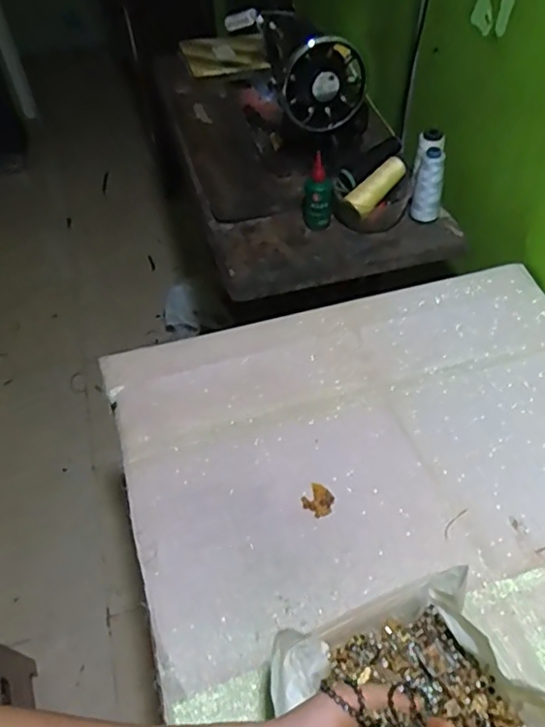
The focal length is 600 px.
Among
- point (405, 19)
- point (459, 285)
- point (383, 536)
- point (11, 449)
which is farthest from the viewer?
point (11, 449)

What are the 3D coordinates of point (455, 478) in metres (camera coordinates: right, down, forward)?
(0.200, 0.126, 0.636)

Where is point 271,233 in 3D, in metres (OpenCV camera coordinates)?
(-0.001, -0.198, 0.925)

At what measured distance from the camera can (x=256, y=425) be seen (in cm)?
70.8

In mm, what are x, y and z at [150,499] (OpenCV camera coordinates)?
(-132, 149, 647)

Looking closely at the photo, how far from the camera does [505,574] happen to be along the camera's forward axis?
558 mm

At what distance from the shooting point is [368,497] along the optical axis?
2.064 ft

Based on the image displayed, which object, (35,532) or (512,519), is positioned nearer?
(512,519)

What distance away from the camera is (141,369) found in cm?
75.8

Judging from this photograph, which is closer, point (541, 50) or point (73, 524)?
point (541, 50)

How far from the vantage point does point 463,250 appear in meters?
0.914

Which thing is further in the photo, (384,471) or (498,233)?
(498,233)

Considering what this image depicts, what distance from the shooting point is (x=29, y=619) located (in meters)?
1.271

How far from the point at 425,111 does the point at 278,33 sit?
0.940 feet

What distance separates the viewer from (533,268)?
0.829m

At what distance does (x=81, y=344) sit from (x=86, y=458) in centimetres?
40.2

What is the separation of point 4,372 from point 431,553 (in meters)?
1.481

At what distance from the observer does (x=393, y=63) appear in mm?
1152

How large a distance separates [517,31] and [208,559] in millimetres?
749

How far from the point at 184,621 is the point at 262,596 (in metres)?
0.076

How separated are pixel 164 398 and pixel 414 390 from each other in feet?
1.008

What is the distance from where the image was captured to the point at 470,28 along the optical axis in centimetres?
84.7

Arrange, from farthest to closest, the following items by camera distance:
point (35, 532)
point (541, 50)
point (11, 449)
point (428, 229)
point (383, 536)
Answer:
point (11, 449) → point (35, 532) → point (428, 229) → point (541, 50) → point (383, 536)
